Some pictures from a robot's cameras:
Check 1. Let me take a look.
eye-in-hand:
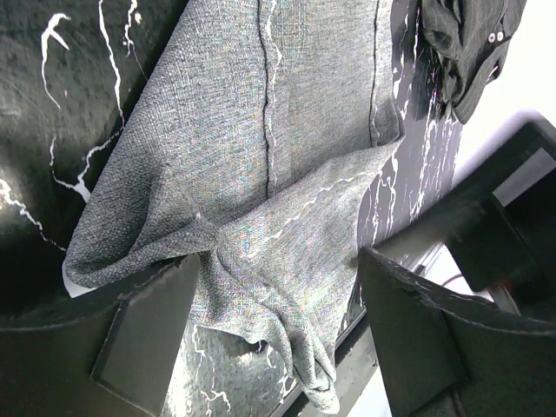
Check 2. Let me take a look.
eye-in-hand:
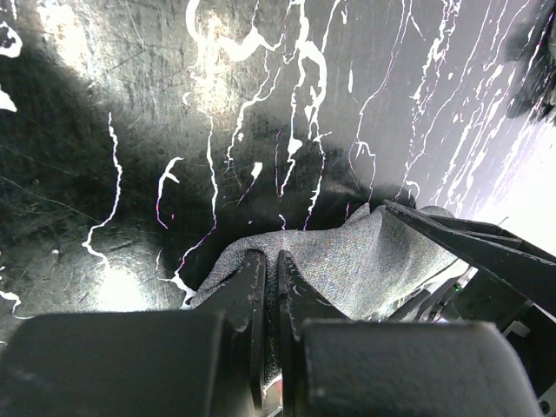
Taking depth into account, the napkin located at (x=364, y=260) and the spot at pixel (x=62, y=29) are 16.2 centimetres apart.
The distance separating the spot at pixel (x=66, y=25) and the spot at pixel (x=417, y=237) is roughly 21.5 centimetres.
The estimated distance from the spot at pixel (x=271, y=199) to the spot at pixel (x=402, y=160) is 11.6 centimetres.
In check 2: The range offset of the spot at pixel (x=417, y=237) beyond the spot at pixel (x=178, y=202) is 10.6 centimetres.
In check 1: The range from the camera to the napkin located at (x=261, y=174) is 18.8 centimetres.
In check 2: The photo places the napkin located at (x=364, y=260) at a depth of 18.8 centimetres.
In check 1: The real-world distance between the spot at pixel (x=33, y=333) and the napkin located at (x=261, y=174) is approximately 14.5 centimetres.
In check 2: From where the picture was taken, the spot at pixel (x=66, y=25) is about 7.6 centimetres away.
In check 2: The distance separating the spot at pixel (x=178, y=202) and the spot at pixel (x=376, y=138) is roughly 12.0 centimetres.
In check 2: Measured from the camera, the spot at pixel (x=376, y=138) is 19.0 centimetres away.
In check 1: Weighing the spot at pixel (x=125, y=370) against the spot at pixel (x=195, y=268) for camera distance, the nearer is the spot at pixel (x=125, y=370).
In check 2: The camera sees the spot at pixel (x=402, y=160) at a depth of 22.7 centimetres.
